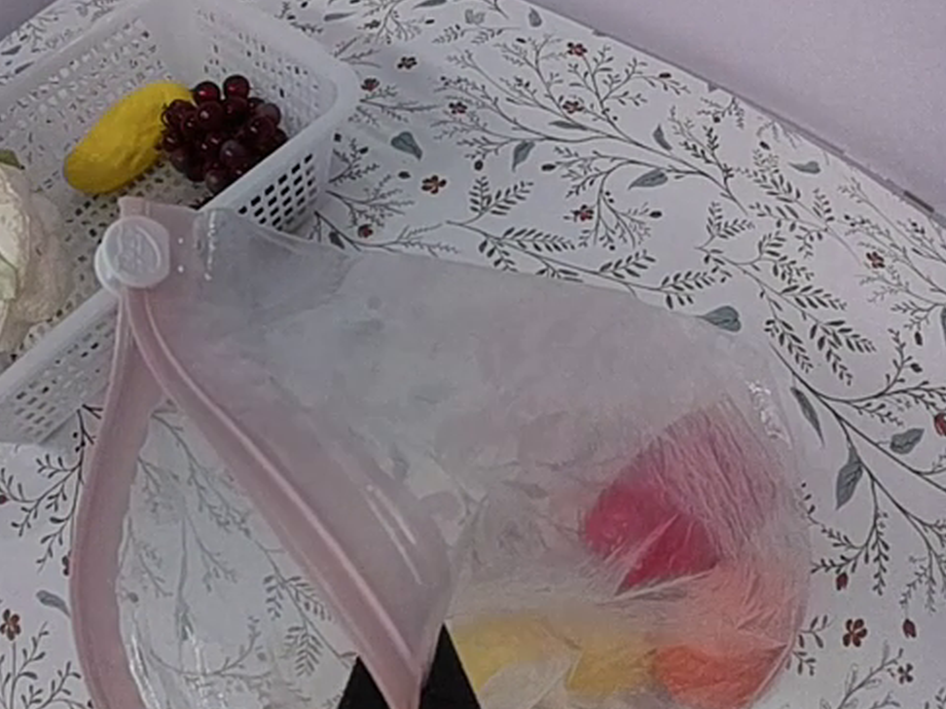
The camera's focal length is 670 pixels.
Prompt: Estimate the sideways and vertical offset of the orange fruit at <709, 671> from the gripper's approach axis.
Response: Right 6.2 in / down 7.9 in

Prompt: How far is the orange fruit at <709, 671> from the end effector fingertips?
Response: About 10.9 in

